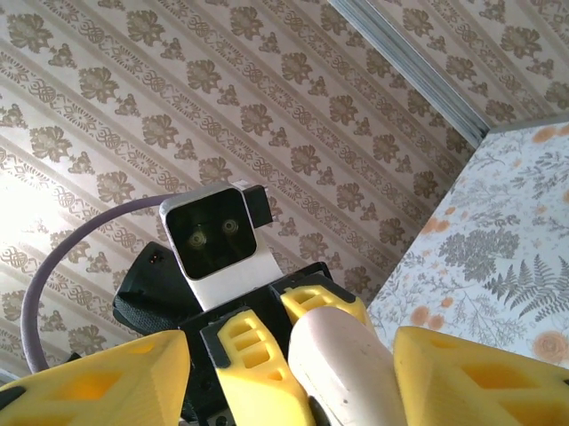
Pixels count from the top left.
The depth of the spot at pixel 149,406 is 7.0 cm.
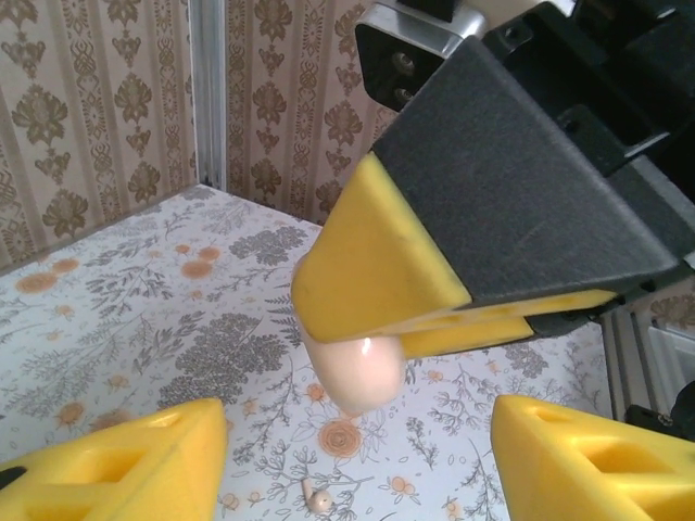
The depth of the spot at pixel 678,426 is 34.0 cm.
